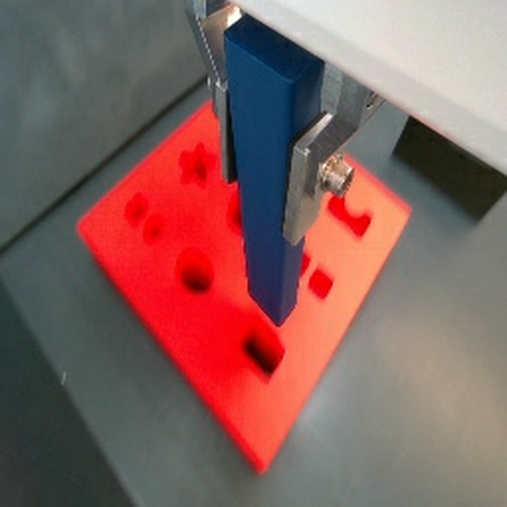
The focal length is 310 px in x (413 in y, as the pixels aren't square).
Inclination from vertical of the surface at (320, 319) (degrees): 89
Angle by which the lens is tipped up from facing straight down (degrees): 31
